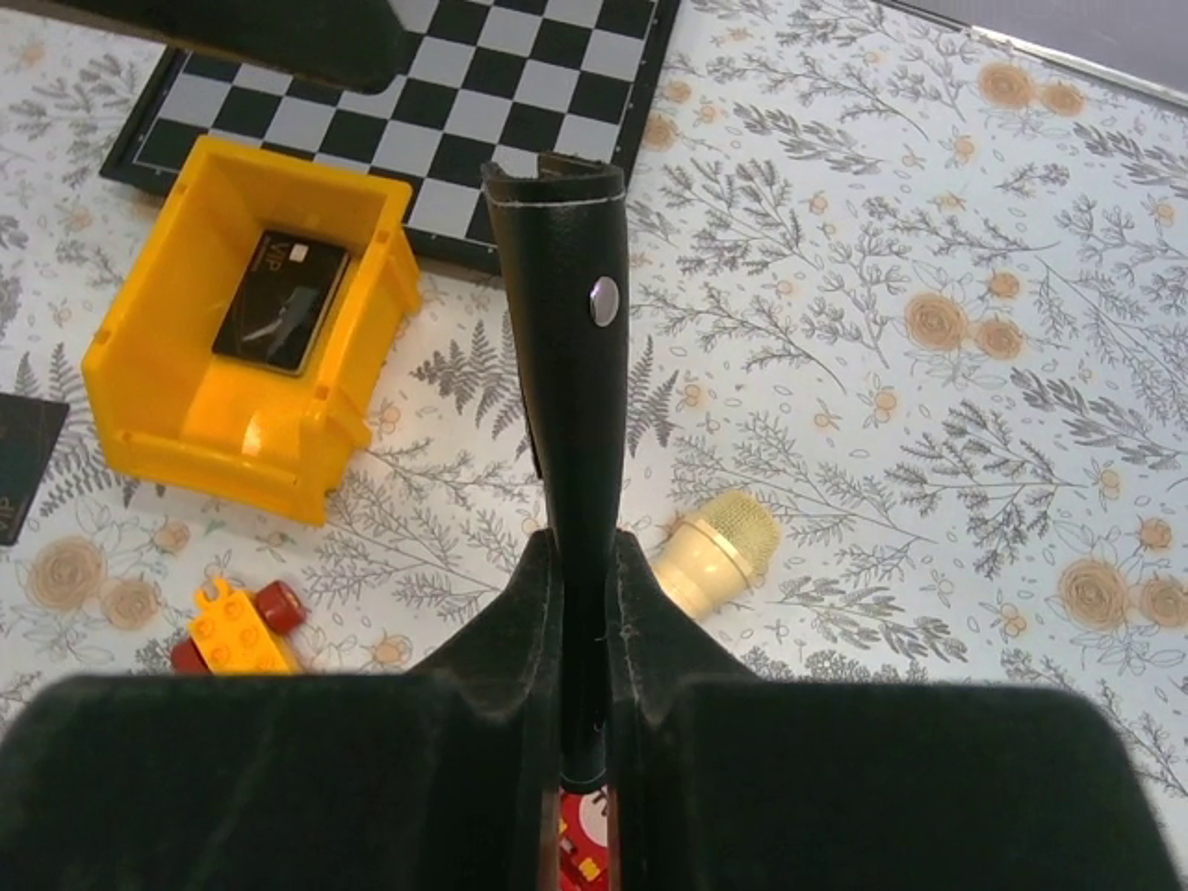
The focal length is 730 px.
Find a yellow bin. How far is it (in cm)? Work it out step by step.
Position in the image: (195, 418)
Opposite edges: (193, 488), (313, 166)
Span in the image = √((313 - 193)² + (488 - 166)²) = 344 px
Real span ≈ 18.0 cm
Depth = focal length × real span / span in the image = 730 × 18.0 / 344 = 38.2 cm
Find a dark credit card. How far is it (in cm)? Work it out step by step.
Position in the image: (294, 273)
Opposite edges: (239, 283), (321, 319)
Span in the image = √((321 - 239)² + (319 - 283)²) = 90 px
Real span ≈ 5.6 cm
Depth = focal length × real span / span in the image = 730 × 5.6 / 90 = 45.4 cm
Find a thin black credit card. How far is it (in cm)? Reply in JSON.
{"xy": [30, 422], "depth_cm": 41.6}
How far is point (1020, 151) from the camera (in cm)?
49.5
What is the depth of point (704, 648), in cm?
8.7
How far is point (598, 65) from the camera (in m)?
0.48
